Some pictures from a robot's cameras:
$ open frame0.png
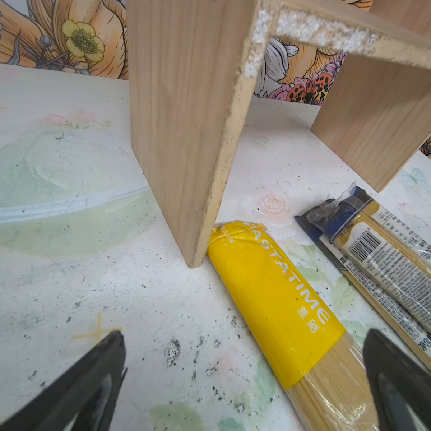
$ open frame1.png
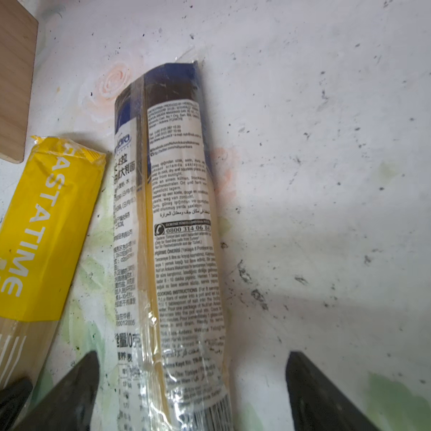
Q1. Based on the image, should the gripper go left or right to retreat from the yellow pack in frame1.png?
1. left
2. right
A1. 2

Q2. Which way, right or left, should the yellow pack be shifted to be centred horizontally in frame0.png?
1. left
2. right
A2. 1

